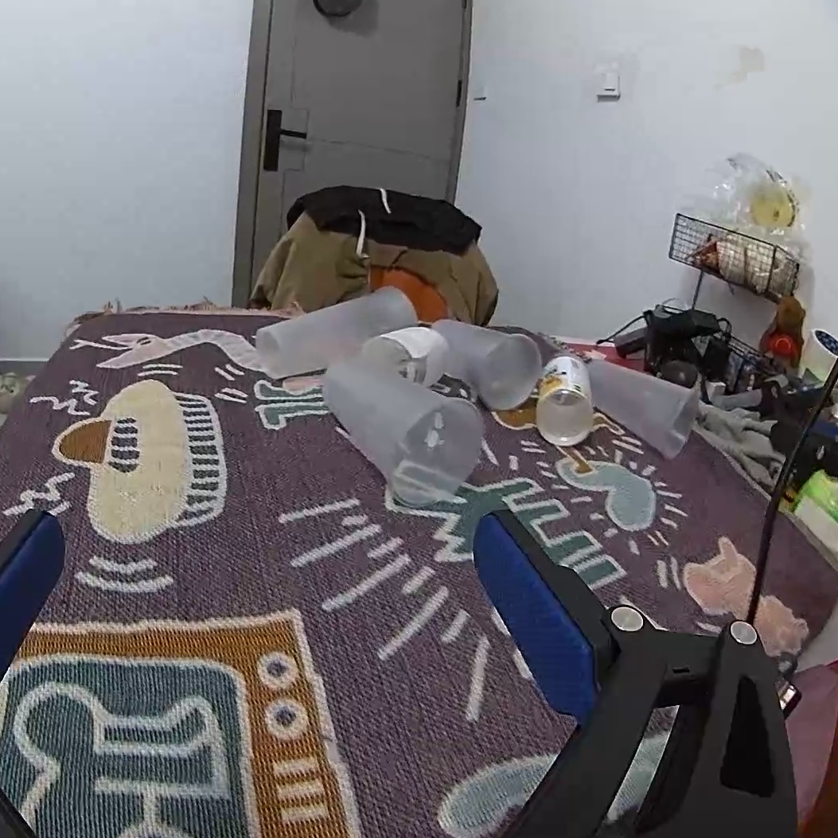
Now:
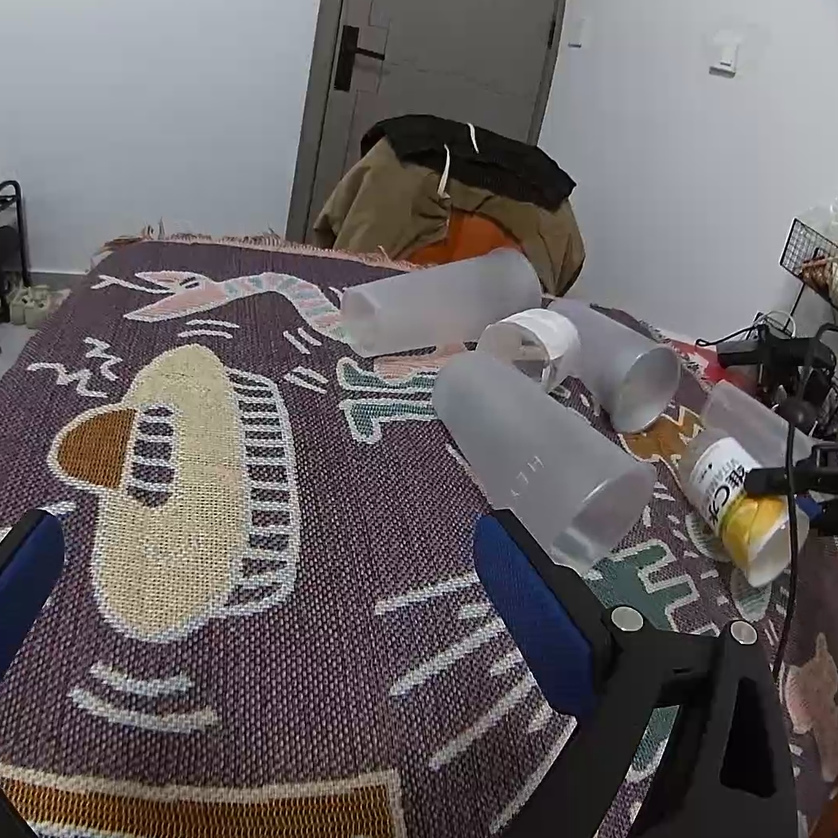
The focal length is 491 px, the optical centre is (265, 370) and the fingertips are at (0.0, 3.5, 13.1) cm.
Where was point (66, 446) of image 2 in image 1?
[64, 443]
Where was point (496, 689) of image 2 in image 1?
[373, 565]
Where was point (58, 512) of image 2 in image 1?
[63, 480]
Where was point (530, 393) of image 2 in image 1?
[384, 376]
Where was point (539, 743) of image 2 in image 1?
[413, 600]
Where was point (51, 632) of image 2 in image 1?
[62, 543]
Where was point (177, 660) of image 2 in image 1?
[145, 551]
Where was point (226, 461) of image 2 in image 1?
[174, 445]
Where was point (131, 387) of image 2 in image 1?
[106, 407]
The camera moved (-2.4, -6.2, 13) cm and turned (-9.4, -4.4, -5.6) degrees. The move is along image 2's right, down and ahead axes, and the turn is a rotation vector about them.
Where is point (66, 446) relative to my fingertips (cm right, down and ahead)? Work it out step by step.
In image 1: (64, 443)
Lens distortion: small
Corrected for the turn = (64, 443) rotated by (9.4, 4.4, 5.6) degrees = (106, 344)
Shift in y = 344 - 446 = -102 px
Pixels from centre = 344 - 370 = -26 px
Depth = (focal length * move down - pixels from centre * move ahead) / shift = (491 * (-6.2) - (-26) * 13) / (-102) = (-3044.2 - (-338)) / (-102) = -2706.2 / (-102) = 26.5 cm
Right of the camera ≈ -11.5 cm
Down from the camera ≈ 4.4 cm
Offset = (right, down, depth) - fingertips = (-11.5, 4.4, 26.5) - (0.0, 3.5, 13.1) = (-11.5, 0.9, 13.4) cm
Between the fingers? no
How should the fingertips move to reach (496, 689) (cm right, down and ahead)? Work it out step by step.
In image 1: (373, 565)
Lens distortion: too large to triangulate
Estimated depth ≈ 16.9 cm
Right of the camera ≈ 10.5 cm
Down from the camera ≈ 14.5 cm
Offset = (right, down, depth) - fingertips = (10.5, 14.5, 16.9) - (0.0, 3.5, 13.1) = (10.5, 11.0, 3.8) cm
Between the fingers? no
